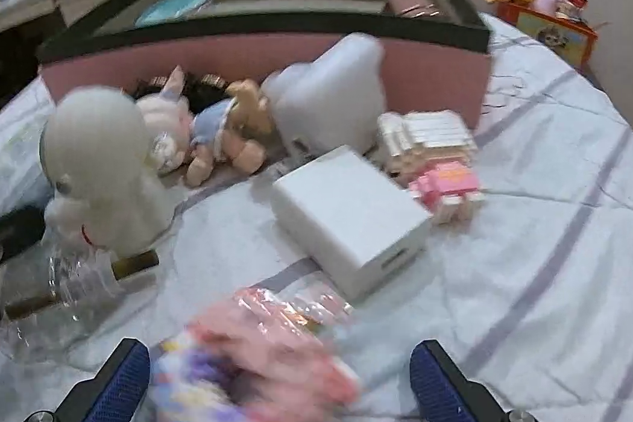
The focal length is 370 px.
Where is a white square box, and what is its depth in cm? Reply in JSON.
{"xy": [339, 207], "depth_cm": 12.9}
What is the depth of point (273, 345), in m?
0.10
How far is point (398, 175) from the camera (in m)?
0.15
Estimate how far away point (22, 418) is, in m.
0.10
